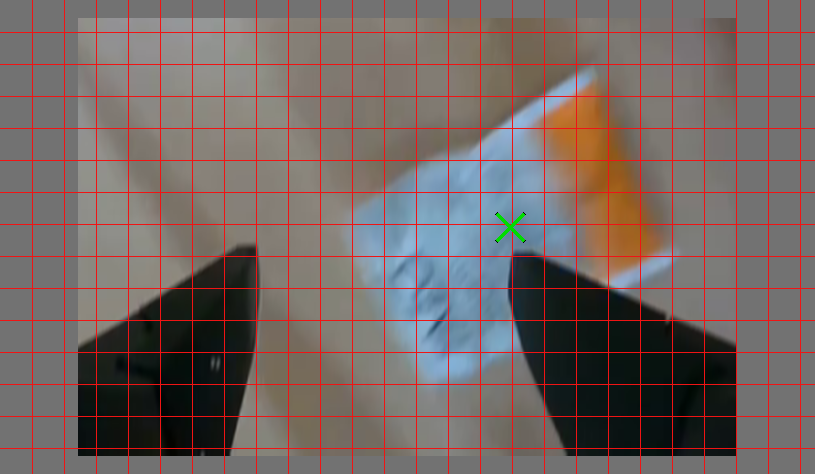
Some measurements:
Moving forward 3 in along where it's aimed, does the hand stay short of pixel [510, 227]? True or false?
false
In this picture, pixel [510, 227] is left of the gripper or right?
right
